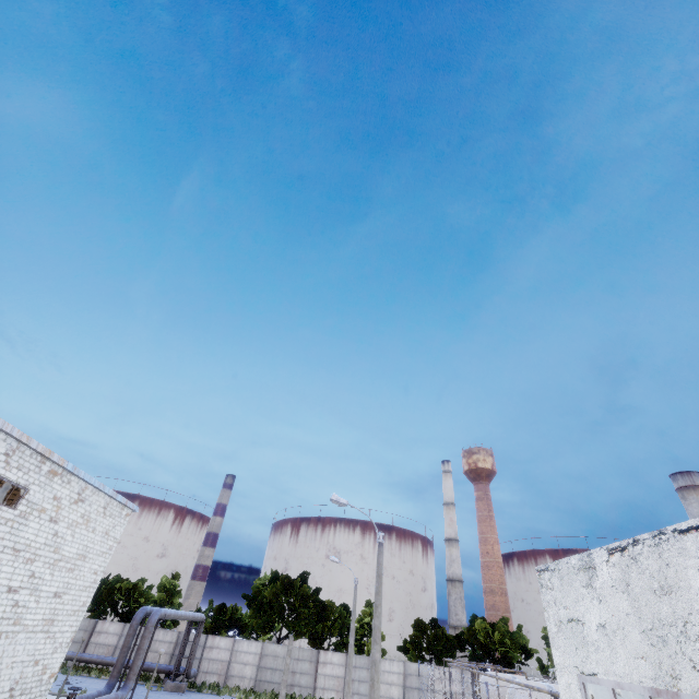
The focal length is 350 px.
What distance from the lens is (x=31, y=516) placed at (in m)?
18.3

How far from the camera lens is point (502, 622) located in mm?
42000

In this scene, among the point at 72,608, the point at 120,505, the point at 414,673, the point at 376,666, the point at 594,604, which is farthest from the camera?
the point at 414,673

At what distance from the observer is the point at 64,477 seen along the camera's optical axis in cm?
2028

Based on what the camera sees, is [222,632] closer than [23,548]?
No

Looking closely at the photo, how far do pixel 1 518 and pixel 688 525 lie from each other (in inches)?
1023

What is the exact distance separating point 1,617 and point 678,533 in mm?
27845

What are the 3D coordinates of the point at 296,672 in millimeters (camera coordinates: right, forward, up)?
(-5238, 34562, -31916)

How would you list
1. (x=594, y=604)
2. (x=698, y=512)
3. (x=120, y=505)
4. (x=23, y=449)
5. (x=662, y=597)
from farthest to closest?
(x=698, y=512)
(x=120, y=505)
(x=23, y=449)
(x=594, y=604)
(x=662, y=597)

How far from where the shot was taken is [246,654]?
3525 centimetres

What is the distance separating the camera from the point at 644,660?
7.98 metres

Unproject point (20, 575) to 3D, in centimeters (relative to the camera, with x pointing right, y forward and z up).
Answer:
(-1705, 1809, -1168)

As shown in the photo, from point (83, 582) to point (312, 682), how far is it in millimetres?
24918

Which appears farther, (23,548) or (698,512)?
(698,512)

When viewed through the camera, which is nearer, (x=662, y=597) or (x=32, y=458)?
(x=662, y=597)

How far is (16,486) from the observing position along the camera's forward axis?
17.5m

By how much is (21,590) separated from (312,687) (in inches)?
1143

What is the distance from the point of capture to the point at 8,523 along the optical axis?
1712 cm

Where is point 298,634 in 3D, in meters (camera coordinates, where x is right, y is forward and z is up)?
(-5.45, 37.50, -30.53)

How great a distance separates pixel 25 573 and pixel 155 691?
19.5 meters

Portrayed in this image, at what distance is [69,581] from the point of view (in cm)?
2150

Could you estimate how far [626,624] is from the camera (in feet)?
28.2

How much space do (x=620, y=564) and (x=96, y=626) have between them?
48569 millimetres
